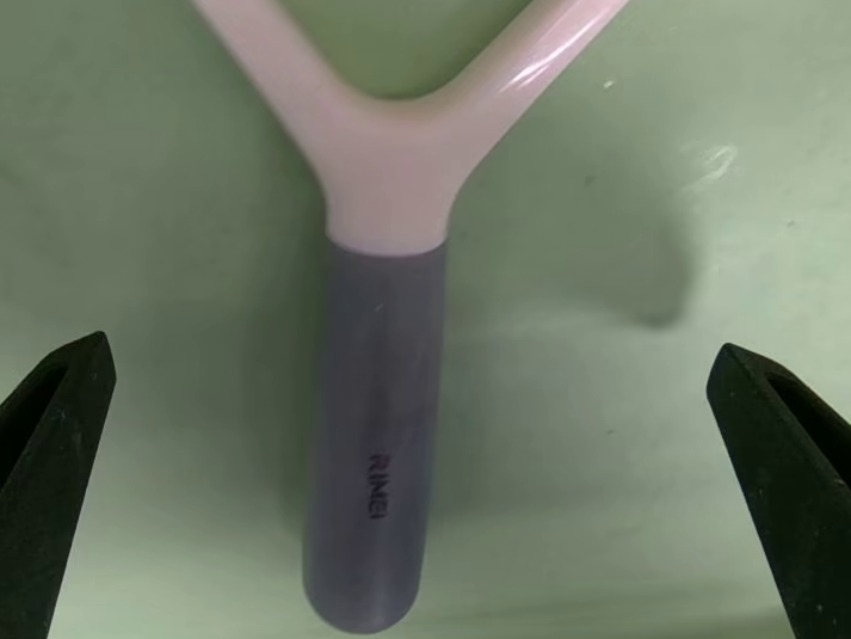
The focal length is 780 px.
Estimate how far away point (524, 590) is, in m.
0.18
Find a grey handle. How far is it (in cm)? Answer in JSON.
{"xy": [381, 335], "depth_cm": 11.4}
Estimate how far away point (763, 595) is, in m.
0.18
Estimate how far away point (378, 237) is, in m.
0.11
